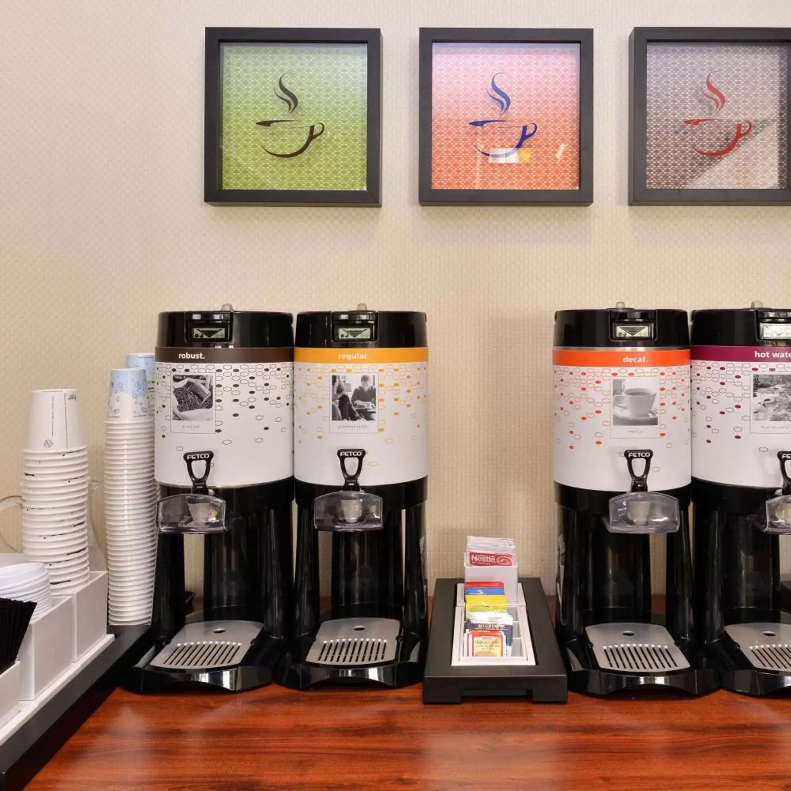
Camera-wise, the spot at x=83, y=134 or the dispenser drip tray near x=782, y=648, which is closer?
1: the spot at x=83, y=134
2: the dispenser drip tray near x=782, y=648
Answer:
2
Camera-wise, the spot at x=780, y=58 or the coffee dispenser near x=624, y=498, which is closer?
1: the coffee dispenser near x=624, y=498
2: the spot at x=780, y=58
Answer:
1
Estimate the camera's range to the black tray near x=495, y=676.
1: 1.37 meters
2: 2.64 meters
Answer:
1
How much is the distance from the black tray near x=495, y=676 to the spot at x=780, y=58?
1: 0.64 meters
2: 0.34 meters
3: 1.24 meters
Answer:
3
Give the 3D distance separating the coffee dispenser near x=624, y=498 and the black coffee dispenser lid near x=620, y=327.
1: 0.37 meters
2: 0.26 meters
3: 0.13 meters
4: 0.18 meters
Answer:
2
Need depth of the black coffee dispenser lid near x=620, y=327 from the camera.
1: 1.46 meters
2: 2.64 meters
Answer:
1
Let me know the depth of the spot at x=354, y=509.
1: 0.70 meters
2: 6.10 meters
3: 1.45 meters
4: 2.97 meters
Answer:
3
